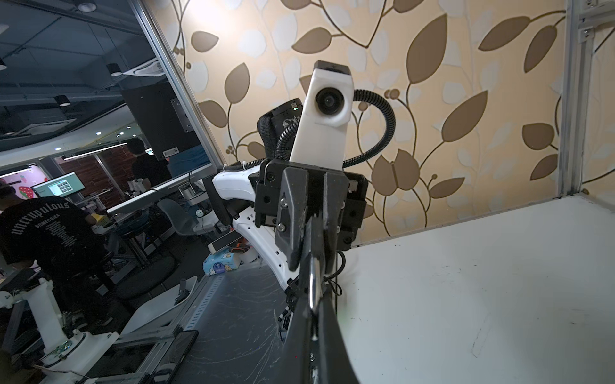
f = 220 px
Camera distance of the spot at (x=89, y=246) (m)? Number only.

2.057

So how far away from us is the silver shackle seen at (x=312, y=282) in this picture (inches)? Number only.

3.8

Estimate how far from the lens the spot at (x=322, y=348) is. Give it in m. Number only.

0.065

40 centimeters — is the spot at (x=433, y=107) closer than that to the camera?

No.

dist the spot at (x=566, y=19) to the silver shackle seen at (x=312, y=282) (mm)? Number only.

859

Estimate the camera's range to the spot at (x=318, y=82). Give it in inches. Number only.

6.0

